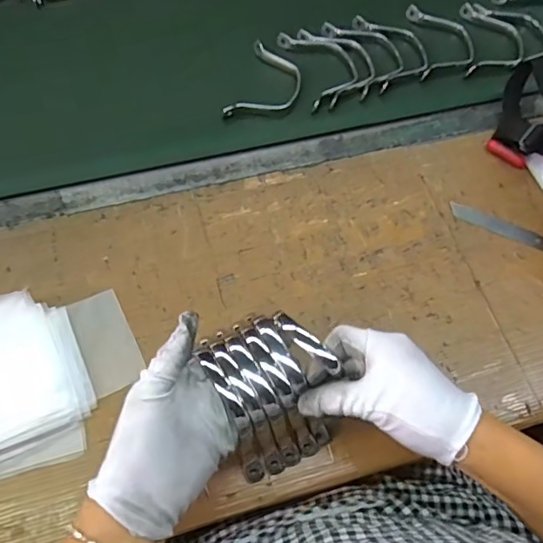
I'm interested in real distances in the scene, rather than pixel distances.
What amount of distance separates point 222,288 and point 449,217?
0.248 metres

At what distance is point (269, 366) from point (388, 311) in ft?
0.503

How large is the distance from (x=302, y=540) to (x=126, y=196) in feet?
1.236

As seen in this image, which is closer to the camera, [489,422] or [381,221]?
[489,422]

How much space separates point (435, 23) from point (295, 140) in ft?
0.882

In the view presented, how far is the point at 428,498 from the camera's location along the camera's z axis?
17.59 inches

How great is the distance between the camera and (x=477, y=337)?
19.61 inches

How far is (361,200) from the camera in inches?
22.44

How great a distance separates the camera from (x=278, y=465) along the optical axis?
17.42 inches

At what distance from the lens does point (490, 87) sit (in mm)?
650

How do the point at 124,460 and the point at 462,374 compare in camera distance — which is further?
the point at 462,374

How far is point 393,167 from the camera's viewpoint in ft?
1.945

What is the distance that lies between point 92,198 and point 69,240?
53 millimetres

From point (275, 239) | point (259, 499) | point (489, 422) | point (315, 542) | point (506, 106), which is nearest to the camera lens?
point (315, 542)

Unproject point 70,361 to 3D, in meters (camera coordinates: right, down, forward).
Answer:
(-0.173, 0.078, 0.463)

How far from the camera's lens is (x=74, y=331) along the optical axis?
47.9 cm

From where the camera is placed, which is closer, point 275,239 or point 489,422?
point 489,422

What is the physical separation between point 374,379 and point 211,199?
0.274 m

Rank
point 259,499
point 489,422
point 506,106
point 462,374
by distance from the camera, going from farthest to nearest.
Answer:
point 506,106 → point 462,374 → point 259,499 → point 489,422

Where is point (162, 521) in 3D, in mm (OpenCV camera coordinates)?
(-69, 158, 339)

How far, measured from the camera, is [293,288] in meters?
0.516

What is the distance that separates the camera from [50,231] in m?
0.532

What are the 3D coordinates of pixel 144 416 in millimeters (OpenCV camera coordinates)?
(-81, 92, 339)
